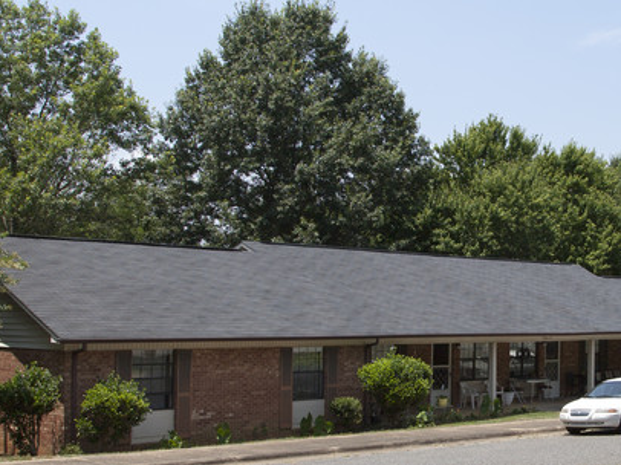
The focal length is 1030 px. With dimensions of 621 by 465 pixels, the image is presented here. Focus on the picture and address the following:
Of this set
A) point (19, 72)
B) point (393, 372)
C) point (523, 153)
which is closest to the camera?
point (393, 372)

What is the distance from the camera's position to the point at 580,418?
25768 mm

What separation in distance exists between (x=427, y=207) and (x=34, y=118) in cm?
2011

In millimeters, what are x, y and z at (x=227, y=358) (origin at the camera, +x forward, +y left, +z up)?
(24842, 1946, -3016)

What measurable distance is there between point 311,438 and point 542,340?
10.5 m

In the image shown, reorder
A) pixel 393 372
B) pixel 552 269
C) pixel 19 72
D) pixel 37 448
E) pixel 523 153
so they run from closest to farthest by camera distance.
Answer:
pixel 37 448
pixel 393 372
pixel 552 269
pixel 19 72
pixel 523 153

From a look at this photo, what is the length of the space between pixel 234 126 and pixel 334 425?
28.6 metres

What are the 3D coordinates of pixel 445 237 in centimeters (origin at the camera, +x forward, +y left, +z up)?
(5579, -738, -29)

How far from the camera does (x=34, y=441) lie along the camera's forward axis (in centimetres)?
2216

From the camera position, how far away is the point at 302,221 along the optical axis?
5162 cm

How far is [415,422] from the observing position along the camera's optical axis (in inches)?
1090

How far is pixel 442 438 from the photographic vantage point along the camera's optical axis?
24.5m

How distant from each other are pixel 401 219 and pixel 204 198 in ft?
33.4

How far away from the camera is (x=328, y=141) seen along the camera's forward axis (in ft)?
173

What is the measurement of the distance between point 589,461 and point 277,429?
8.94 meters

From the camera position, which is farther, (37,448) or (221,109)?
(221,109)

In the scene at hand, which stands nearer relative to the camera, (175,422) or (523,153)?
(175,422)

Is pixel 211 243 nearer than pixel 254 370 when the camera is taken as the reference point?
No

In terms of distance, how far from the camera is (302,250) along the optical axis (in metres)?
33.9

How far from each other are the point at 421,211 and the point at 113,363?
33.9 m

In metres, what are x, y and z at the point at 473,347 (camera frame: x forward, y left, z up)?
(32.87, -5.27, -3.74)

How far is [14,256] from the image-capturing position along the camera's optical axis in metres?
23.8

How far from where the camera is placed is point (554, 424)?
27.9 m
